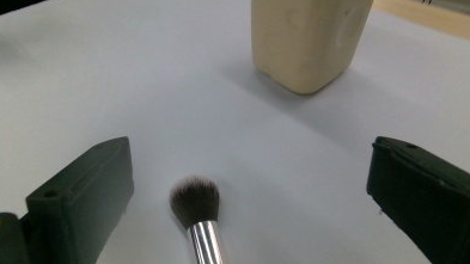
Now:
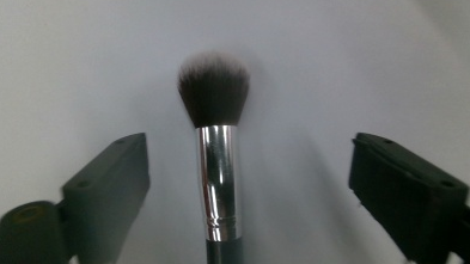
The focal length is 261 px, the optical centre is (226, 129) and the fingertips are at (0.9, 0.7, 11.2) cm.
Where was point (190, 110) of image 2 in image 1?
[180, 218]
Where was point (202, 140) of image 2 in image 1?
[193, 234]
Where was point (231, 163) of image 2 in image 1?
[217, 247]
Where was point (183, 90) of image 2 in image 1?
[174, 203]
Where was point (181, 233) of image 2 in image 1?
out of view
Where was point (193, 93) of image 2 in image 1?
[181, 203]
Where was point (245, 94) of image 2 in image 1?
[217, 198]
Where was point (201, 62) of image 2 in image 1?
[184, 182]
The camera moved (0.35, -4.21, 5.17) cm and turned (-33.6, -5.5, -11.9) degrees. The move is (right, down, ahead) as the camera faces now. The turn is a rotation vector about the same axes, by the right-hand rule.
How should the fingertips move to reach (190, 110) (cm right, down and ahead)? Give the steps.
Match in image 1: (180, 218)
Lens distortion: small
Without the rotation = (180, 218) rotated by (33.6, 5.5, 11.9) degrees = (206, 52)
Disparity in y = 52 - 110 = -58 px
Pixels from centre = 52 - 129 = -77 px
Depth = (focal length · move down - pixels from centre · move ahead) / disparity = (261 · (-4.21) - (-77) · 5.17) / (-58) = (-1098.81 - (-398.09)) / (-58) = -700.72 / (-58) = 12.1 cm
Right of the camera = (x - centre x) · depth / focal length = (190 - 226) · 12.1 / 261 = -1.7 cm
Down from the camera = (y - centre y) · depth / focal length = (110 - 129) · 12.1 / 261 = -0.9 cm
From the fingertips = (right, down, depth) - fingertips = (-1.7, -0.9, 12.1) - (0.9, 0.7, 11.2) = (-2.6, -1.6, 0.9) cm
Would closing now pinch that exact spot? maybe
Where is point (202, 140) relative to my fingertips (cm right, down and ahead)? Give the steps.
Match in image 1: (193, 234)
Lens distortion: small
Without the rotation = (193, 234) rotated by (33.6, 5.5, 11.9) degrees = (216, 70)
Disparity in y = 70 - 140 = -70 px
Pixels from centre = 70 - 129 = -59 px
Depth = (focal length · move down - pixels from centre · move ahead) / disparity = (261 · (-4.21) - (-59) · 5.17) / (-70) = (-1098.81 - (-305.03)) / (-70) = -793.78 / (-70) = 11.3 cm
Right of the camera = (x - centre x) · depth / focal length = (202 - 226) · 11.3 / 261 = -1.0 cm
Down from the camera = (y - centre y) · depth / focal length = (140 - 129) · 11.3 / 261 = 0.5 cm
From the fingertips = (right, down, depth) - fingertips = (-1.0, 0.5, 11.3) - (0.9, 0.7, 11.2) = (-1.9, -0.2, 0.1) cm
Would closing now pinch that exact spot? yes
